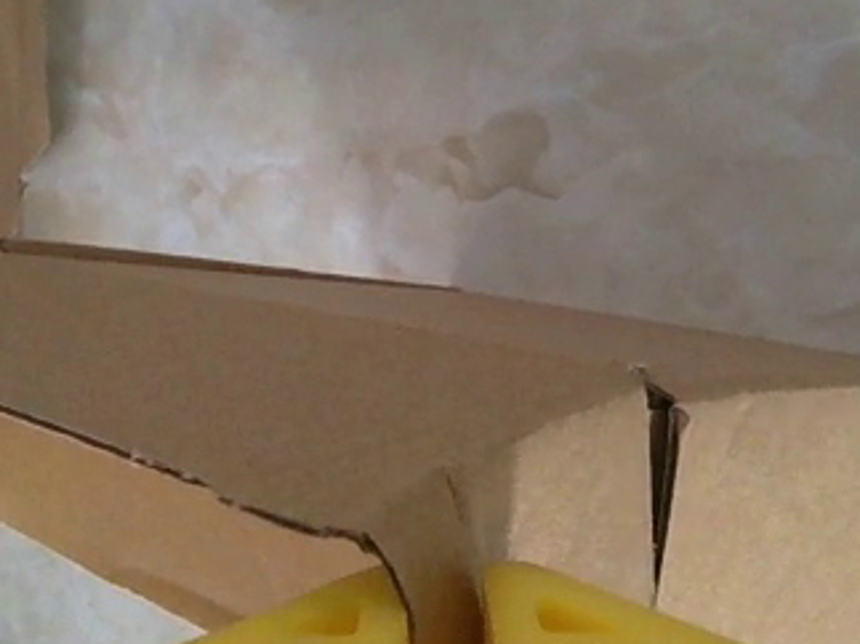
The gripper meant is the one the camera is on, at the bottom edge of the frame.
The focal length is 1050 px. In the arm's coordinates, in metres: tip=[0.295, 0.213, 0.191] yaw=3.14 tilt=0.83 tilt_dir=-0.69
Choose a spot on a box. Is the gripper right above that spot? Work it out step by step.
Box: pixel (262, 368)
Spot straight below the gripper: (690, 520)
Gap right in the image ≈ -0.037 m
Gap up in the image ≈ 0.019 m
Image right, in the arm's axes = (cos(yaw), sin(yaw)) = (cos(3.14), sin(3.14)) = (-1.000, 0.002)
Image up, in the arm's axes = (-sin(yaw), cos(yaw)) = (-0.002, -1.000)
Move = gap right × image right + gap up × image up = -0.037 × (-1.000, 0.002) + 0.019 × (-0.002, -1.000) = (0.037, -0.019) m
New position = tip + move = (0.295, 0.213) + (0.037, -0.019) = (0.332, 0.194) m
Length of the move = √(0.037² + (-0.019)²) = 0.042 m
Lined up (within 0.02 m)? 0.042 ≥ 0.02, so no
